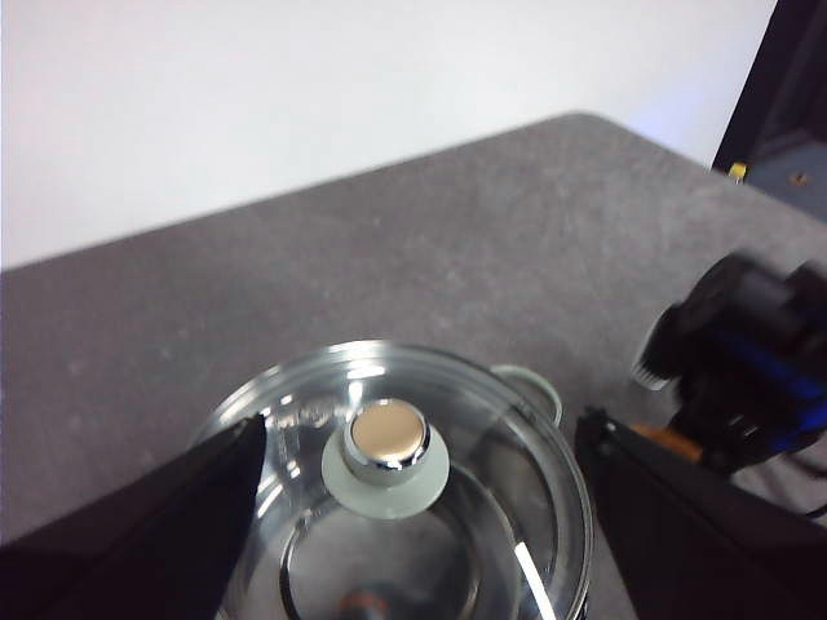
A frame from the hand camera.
From the camera's view, is the knob at (384, 439) to the right of my hand?
Answer:
no
Sideways direction to move the gripper toward the lid at (399, 466)?
Answer:
left
Does 26 cm of forward motion overshoot the knob at (384, 439), in terms of where the gripper's fingertips end up?
Answer:
yes
